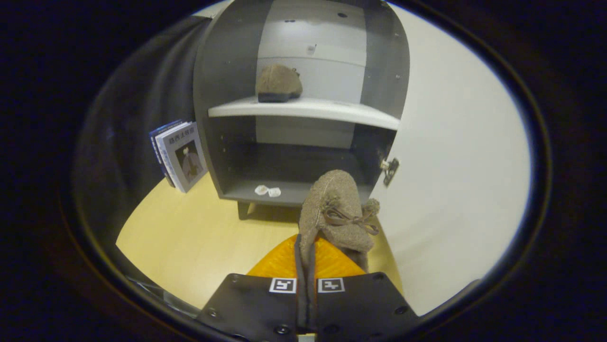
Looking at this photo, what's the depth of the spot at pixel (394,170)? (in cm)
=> 24.8 cm
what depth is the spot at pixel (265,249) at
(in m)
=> 0.328 m
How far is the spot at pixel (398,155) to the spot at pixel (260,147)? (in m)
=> 0.410 m
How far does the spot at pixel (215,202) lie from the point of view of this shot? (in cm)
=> 42.6 cm
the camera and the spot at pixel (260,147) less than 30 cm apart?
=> no
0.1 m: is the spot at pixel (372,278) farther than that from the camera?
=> no
